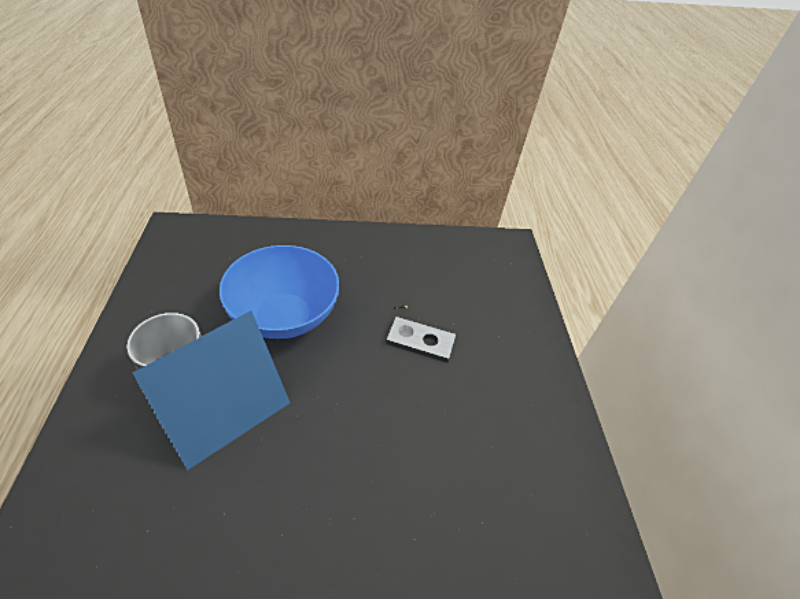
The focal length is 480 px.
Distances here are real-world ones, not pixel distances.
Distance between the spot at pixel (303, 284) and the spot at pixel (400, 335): 18.5 cm
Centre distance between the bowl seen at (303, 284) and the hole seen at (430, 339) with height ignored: 24.0 cm
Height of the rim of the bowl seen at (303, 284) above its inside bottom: 6.7 cm
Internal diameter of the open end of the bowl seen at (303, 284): 17.4 cm
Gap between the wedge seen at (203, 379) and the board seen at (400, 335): 17.5 cm
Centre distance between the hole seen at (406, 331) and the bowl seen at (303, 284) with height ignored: 20.0 cm
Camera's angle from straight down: 43 degrees
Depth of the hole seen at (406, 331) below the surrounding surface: 1.2 cm
